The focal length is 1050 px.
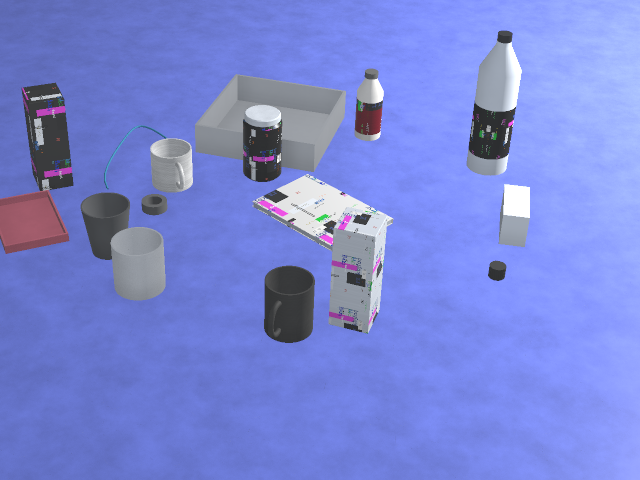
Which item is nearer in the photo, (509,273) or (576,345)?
(576,345)

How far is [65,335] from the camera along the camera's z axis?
1782 mm

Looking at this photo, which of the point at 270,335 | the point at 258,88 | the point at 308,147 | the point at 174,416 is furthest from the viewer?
the point at 258,88

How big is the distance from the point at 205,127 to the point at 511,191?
0.672 meters

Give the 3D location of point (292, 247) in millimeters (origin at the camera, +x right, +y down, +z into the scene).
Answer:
(-53, 14, 2027)

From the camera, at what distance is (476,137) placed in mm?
2251

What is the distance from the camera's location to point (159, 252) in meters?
1.844

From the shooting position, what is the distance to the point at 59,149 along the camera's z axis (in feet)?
6.978

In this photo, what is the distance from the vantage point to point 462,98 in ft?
8.511

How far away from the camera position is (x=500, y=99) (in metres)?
2.182

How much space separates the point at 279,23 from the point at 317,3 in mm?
193

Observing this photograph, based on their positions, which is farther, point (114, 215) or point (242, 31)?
point (242, 31)

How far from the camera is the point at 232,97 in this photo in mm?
2493

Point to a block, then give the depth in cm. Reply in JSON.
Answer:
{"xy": [514, 215], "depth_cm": 202.4}

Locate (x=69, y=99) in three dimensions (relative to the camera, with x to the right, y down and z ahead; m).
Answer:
(-0.598, -0.335, 2.511)

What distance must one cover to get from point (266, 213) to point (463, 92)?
752mm

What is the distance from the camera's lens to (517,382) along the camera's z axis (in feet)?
5.661

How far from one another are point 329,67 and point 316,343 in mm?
1116

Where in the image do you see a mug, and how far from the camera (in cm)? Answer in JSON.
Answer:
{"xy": [138, 269], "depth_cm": 183.3}
